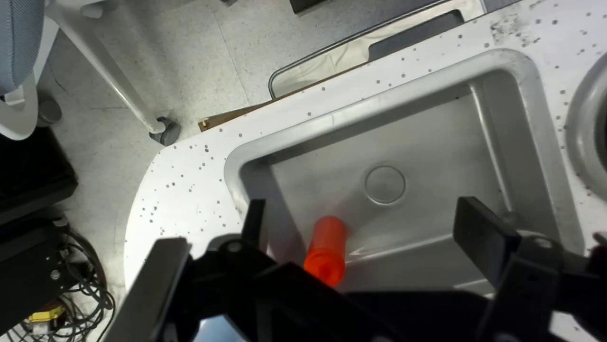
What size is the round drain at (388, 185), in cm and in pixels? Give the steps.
True size: about 3.8 cm
Endpoints: (365, 185), (405, 185)
Size in pixels = 405 - 365 = 40 px
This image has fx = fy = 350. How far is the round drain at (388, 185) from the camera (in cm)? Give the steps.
Distance from the camera = focal length * true size / size in pixels = 350 * 3.8 / 40 = 33.2 cm
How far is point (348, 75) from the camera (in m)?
0.258
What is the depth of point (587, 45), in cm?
22.5
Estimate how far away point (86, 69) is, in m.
0.899
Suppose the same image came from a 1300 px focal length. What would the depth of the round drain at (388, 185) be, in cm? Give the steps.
Distance from the camera = focal length * true size / size in pixels = 1300 * 3.8 / 40 = 123.5 cm
